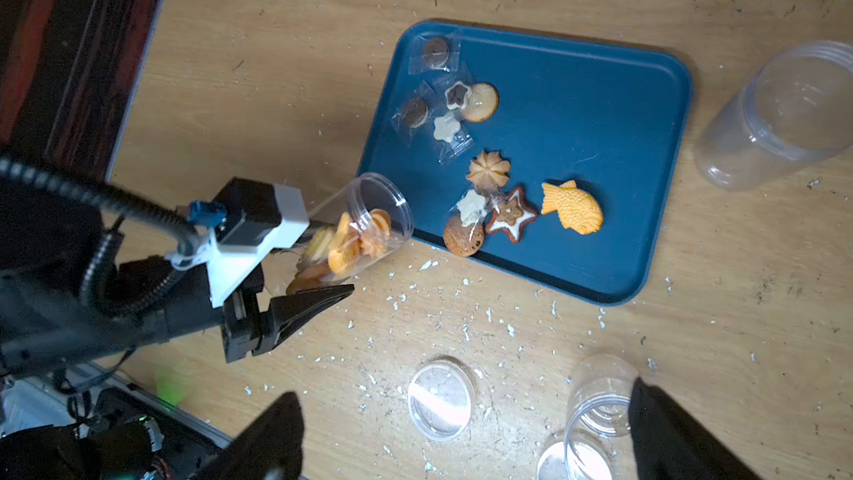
Operator: If the gripper needs to reach the yellow fish, does it go right or left from the camera's viewpoint?
Robot: right
Operator: If I poke the blue tray at pixel column 590, row 118 on its right side, will it slide toward the centre of the photo?
Robot: yes
Operator: Which thirds line would the blue tray at pixel column 590, row 118 have to cross the centre of the frame to reach: left or right?
Robot: left
Operator: Is the statement 'the yellow fish is to the left of the gripper, as the camera sees it' false or true?
Robot: false
